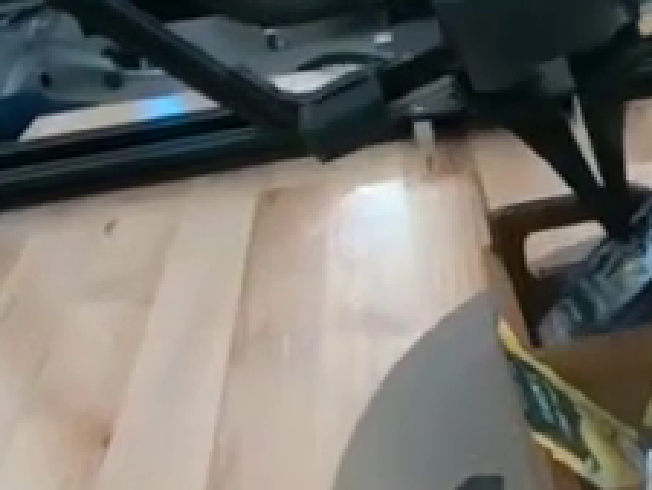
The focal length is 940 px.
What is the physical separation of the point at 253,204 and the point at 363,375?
0.706 feet

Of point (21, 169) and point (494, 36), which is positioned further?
point (21, 169)

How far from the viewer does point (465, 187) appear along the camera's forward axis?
57.2 cm

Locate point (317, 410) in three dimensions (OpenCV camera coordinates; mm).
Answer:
(-3, 71, 411)

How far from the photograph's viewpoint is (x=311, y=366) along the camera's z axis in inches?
17.29

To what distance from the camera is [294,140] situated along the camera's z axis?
665mm

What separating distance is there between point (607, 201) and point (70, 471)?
246 millimetres

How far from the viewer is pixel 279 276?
1.714ft

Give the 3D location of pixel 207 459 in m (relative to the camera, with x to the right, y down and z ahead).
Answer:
(-0.047, 0.088, 0.399)

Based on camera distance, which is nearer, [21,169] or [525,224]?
[525,224]

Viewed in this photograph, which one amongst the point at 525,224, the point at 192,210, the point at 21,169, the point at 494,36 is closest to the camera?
the point at 494,36

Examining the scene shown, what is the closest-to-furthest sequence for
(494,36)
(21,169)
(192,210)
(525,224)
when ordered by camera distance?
(494,36) < (525,224) < (192,210) < (21,169)

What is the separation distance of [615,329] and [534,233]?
7.3 centimetres

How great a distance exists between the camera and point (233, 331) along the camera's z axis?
48.4 centimetres

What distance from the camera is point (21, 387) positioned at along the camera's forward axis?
48.2 cm

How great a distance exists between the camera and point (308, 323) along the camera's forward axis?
0.47m

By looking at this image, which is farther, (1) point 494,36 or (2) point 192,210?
(2) point 192,210

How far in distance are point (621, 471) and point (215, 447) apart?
0.19 m

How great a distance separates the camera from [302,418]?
0.41 m

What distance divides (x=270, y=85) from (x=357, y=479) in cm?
35.7

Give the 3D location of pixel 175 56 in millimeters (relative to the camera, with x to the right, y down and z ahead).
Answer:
(-90, -117, 652)

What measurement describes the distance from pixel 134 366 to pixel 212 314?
49mm

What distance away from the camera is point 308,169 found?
64.4 cm
